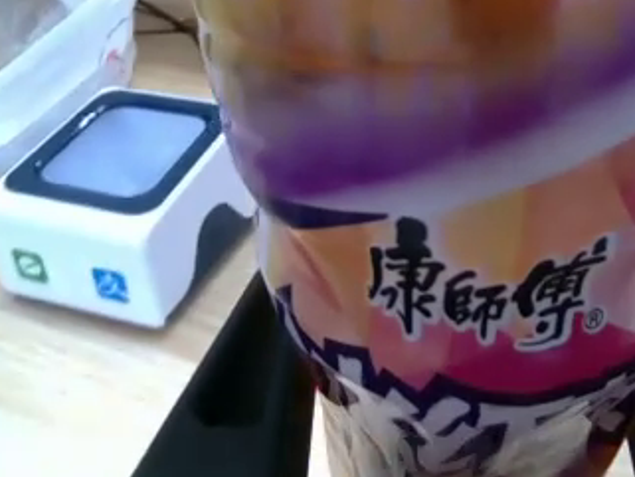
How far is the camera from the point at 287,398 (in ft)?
0.289

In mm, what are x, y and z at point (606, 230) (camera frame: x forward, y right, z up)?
(63, 30, 1)

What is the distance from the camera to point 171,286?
0.318 meters

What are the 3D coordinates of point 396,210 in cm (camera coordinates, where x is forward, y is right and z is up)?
(6.4, 0.8, 0.3)

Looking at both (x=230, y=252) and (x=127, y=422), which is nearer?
(x=127, y=422)

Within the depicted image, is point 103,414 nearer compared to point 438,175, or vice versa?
point 438,175

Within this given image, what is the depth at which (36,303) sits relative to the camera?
0.354 meters

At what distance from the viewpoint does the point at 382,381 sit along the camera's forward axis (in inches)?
3.07

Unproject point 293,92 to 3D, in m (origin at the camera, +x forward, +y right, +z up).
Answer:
(0.062, -0.002, 0.013)

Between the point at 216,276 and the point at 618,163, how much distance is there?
12.11 inches

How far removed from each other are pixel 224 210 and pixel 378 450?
0.896ft

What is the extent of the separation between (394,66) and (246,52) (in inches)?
0.62

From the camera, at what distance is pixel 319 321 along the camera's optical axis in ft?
0.257

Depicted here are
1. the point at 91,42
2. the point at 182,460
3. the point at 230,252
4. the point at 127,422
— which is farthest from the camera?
the point at 91,42

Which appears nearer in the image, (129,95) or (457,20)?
(457,20)

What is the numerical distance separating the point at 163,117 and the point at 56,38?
11.7 cm

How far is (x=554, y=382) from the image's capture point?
0.074 metres

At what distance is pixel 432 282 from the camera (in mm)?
68

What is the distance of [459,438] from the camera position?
0.262ft

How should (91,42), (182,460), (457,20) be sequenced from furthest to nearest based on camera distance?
(91,42)
(182,460)
(457,20)

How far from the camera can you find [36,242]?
325 mm

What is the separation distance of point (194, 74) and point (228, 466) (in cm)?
51.8
